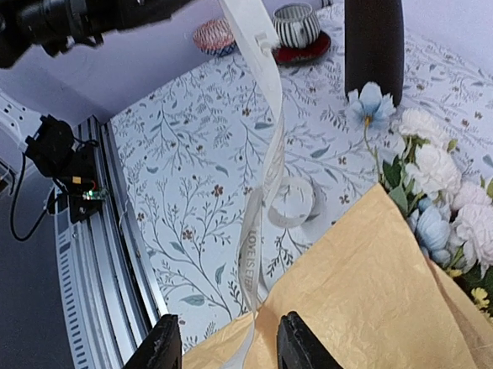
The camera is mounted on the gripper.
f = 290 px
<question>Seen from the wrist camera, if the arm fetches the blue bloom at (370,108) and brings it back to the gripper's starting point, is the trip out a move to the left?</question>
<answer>No</answer>
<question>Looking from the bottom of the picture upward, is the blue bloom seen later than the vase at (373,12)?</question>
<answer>No</answer>
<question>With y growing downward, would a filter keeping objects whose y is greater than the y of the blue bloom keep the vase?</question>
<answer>No</answer>
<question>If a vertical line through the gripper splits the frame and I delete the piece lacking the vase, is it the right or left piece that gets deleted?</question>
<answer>Left</answer>
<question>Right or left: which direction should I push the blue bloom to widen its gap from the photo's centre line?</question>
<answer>Right</answer>
